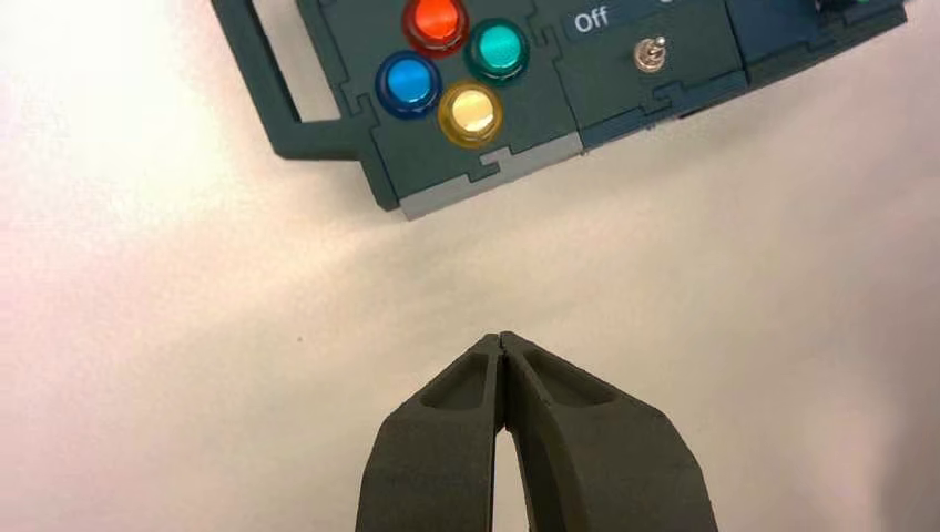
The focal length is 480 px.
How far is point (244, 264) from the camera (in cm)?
32.1
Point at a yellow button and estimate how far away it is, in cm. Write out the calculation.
Pixel: (471, 110)
Endpoints: (470, 82), (470, 146)
Size in the image = 146 - 82 = 64 px
True size ~ 3.2 cm
Depth = focal length * true size / size in the image = 480 * 3.2 / 64 = 24.0 cm
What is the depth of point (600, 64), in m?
0.247
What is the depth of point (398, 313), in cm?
33.5
